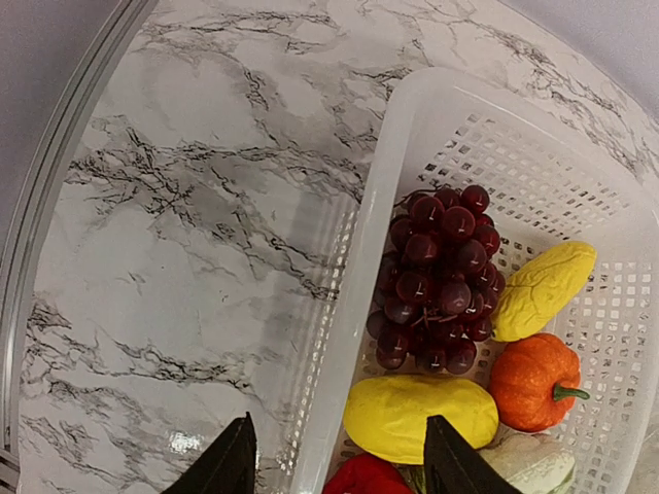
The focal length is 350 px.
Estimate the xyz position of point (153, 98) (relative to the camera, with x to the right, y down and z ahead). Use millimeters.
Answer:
(-144, -123, 231)

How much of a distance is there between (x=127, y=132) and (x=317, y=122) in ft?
0.494

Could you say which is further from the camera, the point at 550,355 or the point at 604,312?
the point at 604,312

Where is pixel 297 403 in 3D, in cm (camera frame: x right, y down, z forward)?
(-2.7, 10.6, 22.9)

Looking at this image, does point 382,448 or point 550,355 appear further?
point 550,355

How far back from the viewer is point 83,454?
190mm

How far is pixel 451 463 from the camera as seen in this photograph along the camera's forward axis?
0.220ft

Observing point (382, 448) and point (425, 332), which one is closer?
point (382, 448)

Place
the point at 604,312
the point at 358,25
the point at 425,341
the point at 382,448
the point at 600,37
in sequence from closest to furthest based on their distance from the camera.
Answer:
the point at 382,448, the point at 425,341, the point at 604,312, the point at 358,25, the point at 600,37

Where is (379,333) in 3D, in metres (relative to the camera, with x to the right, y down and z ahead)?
(0.026, 0.048, 0.205)

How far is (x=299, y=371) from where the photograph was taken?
23.3 centimetres

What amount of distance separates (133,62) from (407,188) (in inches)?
9.93

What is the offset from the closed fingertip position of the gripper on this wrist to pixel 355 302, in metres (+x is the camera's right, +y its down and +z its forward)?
(0.007, -0.034, 0.047)

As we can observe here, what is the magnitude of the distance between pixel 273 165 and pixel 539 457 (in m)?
0.281

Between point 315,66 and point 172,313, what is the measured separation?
0.733 ft

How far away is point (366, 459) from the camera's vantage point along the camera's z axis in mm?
200

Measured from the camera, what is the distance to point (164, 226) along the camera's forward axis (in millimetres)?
224

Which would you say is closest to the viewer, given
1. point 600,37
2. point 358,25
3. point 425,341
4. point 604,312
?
point 425,341

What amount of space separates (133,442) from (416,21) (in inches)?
17.66

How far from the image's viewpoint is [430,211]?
0.197m

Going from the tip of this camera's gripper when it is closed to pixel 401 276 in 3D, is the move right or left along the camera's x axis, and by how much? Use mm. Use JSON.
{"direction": "right", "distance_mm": 36}

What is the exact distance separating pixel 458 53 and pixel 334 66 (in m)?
0.137

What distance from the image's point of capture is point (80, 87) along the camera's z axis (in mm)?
223

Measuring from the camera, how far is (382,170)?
0.489ft

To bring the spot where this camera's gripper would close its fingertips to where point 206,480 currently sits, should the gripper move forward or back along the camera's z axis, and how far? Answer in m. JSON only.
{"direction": "back", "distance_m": 0.033}

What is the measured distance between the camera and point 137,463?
0.652ft

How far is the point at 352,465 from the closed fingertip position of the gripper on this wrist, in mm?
141
